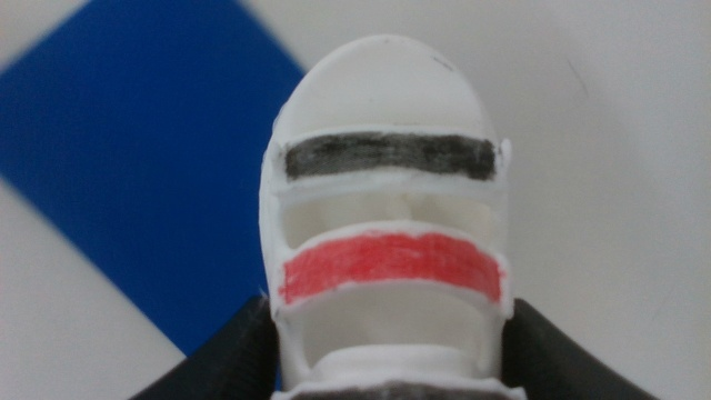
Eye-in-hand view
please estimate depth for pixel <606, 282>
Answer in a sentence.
From where the picture was taken, pixel <606, 282> is about 0.226 m away.
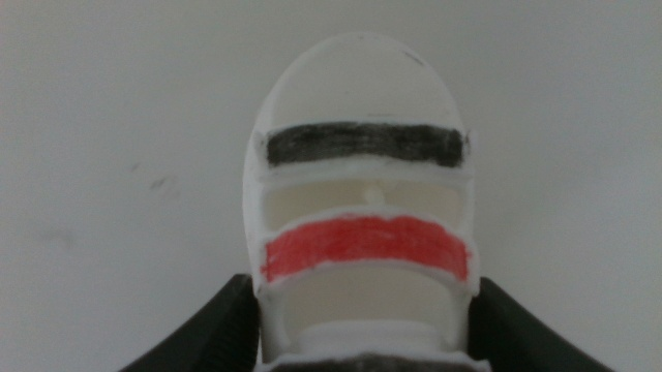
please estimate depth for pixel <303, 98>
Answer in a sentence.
From where the picture was taken, pixel <303, 98> is about 0.098 m away.
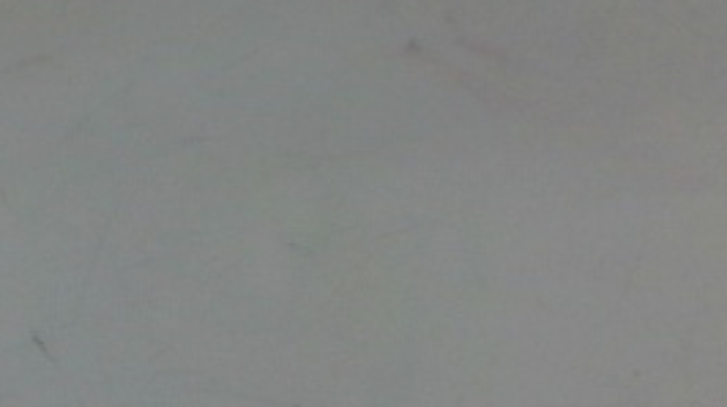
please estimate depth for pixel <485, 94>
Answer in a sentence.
From where the picture was taken, pixel <485, 94> is about 0.339 m away.
